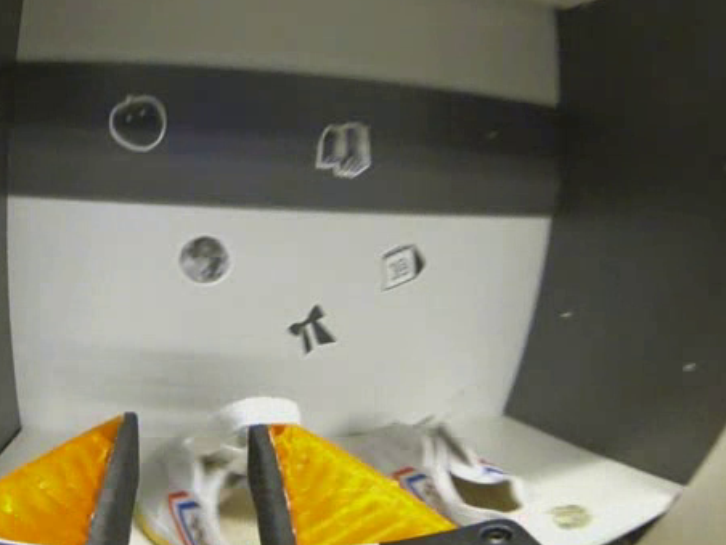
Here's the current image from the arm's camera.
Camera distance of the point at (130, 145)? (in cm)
The point at (130, 145) sits 33.3 cm from the camera.
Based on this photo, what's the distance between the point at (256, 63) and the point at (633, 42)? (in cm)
distance from the point at (256, 63) to the point at (633, 42) is roughly 31.0 cm
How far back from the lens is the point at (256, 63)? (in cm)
The point at (256, 63) lies at roughly 34.3 cm from the camera.
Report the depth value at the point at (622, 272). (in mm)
The distance between the lens and the point at (622, 272) is 386 mm.
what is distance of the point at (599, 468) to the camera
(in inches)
Seen from the camera, the point at (599, 468) lies at a depth of 14.6 in.
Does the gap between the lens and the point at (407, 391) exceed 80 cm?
No.
